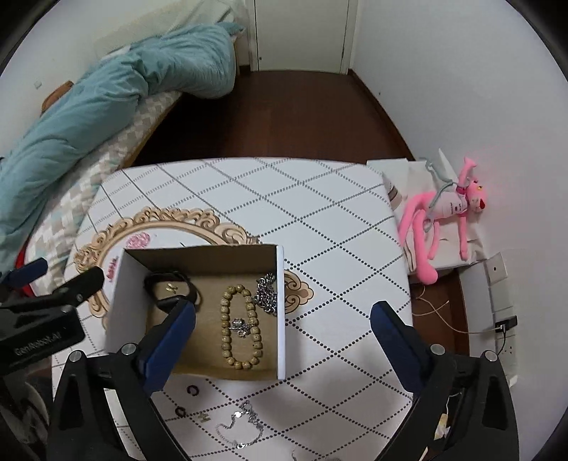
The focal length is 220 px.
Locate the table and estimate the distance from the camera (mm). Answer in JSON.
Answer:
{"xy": [320, 220], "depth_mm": 294}

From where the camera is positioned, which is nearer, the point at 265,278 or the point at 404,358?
the point at 404,358

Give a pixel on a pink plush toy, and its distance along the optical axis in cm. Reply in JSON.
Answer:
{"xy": [447, 213], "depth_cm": 54.3}

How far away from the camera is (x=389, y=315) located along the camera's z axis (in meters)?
0.086

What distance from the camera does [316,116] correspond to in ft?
3.843

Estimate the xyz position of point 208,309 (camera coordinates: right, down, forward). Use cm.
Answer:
(-8.6, 7.9, 23.6)

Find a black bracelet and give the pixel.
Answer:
[170,289]

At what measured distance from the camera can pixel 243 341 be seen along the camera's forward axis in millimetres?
220

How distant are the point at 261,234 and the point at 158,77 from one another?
652mm

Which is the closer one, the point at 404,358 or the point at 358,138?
the point at 404,358

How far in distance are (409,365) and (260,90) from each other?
177.9 cm

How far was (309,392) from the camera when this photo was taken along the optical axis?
0.194 meters

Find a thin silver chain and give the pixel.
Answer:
(245,426)

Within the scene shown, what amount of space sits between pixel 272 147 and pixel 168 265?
3.089 ft

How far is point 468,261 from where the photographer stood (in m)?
0.521

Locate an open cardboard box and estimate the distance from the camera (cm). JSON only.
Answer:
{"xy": [117, 298], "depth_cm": 17.7}

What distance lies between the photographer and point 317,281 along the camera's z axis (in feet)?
0.835

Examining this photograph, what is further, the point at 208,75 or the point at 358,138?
the point at 358,138

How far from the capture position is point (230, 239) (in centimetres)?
28.1

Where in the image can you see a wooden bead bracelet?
[240, 328]

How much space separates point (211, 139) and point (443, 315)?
4.490 feet

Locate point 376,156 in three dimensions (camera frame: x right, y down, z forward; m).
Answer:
(0.496, -0.443, 1.016)

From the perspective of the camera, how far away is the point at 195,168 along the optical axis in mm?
344
